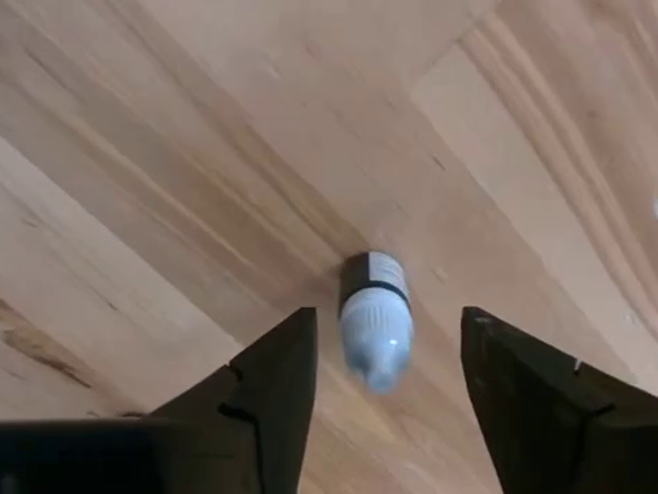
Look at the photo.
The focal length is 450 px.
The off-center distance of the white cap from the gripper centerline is 0.5 cm left.
